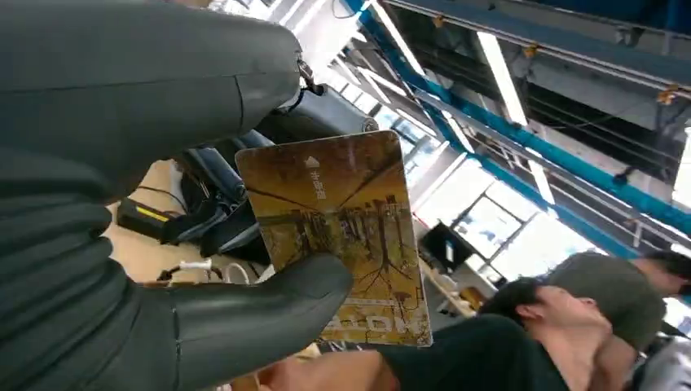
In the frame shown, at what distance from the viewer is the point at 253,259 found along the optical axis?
2.636 ft

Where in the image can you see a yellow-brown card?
(342,237)
